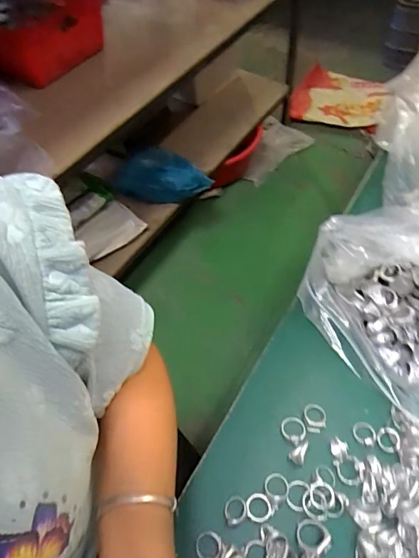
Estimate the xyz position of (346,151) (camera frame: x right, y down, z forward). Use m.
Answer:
(0.552, -0.511, 1.662)

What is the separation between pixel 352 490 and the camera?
0.380 meters

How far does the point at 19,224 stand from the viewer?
0.233 meters

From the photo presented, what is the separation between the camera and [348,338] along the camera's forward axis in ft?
1.503

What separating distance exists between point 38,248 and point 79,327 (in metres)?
0.054

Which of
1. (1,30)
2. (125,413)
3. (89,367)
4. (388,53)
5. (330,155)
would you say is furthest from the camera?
(388,53)

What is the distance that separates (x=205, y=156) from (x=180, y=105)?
1.160 ft

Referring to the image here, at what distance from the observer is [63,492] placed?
25.1 centimetres

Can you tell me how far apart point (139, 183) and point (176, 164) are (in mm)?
129

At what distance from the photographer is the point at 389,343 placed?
44.6 centimetres

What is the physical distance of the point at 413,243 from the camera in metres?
0.354

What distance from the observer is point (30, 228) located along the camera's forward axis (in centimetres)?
23.7

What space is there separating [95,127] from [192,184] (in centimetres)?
33.7

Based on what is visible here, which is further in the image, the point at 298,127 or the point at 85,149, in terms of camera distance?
the point at 298,127

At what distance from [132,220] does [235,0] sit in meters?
0.748

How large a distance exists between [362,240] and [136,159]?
1.043 m

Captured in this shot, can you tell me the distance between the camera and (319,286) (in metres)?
0.485

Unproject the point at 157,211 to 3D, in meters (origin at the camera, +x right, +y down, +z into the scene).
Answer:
(-0.159, -0.209, 1.270)

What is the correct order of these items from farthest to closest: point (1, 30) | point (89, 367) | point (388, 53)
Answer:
point (388, 53)
point (1, 30)
point (89, 367)

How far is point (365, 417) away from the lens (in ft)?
1.387

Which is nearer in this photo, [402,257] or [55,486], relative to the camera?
[55,486]

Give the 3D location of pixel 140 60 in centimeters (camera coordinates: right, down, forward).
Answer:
(-18.0, -56.9, 107.3)

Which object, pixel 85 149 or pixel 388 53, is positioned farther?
pixel 388 53
